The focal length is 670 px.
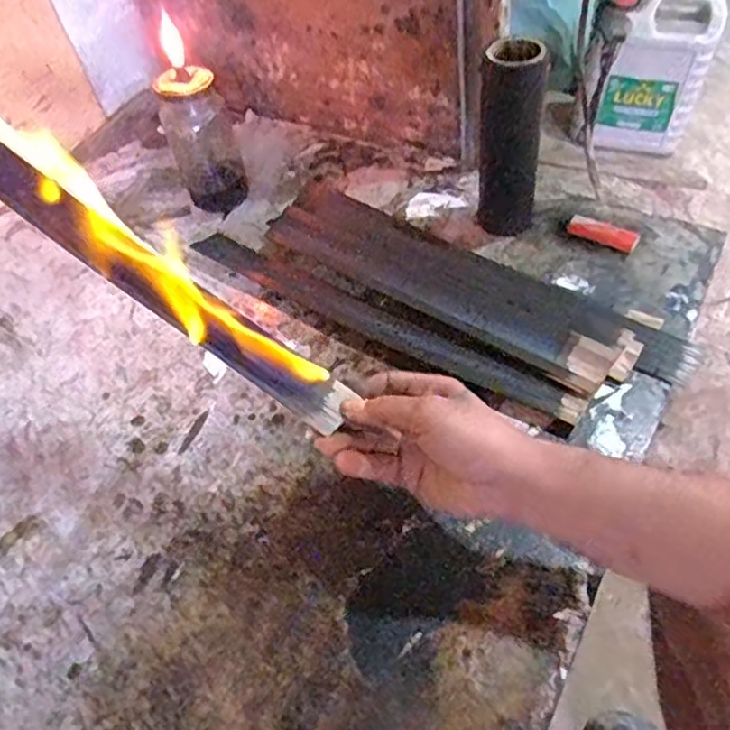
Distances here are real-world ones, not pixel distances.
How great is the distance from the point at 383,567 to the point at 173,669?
158mm

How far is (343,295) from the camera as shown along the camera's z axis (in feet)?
2.098

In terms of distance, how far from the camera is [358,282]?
0.641 meters

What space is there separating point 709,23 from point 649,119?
142 millimetres

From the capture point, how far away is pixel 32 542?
53.0 centimetres

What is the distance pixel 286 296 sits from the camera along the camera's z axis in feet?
2.159

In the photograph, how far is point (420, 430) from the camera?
0.419 m

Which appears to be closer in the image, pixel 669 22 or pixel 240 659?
pixel 240 659

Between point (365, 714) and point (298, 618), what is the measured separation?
77mm

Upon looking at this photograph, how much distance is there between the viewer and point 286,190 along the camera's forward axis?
77.0 cm

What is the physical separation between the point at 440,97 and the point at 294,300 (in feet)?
0.895

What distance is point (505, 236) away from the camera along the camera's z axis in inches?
26.81

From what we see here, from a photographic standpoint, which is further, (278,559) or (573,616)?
(278,559)

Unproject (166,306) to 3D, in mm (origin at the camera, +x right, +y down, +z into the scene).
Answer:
(-134, -40, 463)

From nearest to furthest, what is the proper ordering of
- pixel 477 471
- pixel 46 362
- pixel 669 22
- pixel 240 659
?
pixel 477 471
pixel 240 659
pixel 46 362
pixel 669 22

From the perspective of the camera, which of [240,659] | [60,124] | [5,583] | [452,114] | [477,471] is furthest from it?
[60,124]

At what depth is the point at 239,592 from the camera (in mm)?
484

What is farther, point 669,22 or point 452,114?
point 669,22

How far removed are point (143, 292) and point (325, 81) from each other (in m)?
0.422

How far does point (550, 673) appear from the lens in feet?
1.386

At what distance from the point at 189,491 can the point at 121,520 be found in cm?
5.5

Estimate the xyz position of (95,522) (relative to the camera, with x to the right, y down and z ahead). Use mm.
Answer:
(-212, 124, 535)

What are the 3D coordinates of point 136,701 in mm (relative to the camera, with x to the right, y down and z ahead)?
(-151, 223, 446)
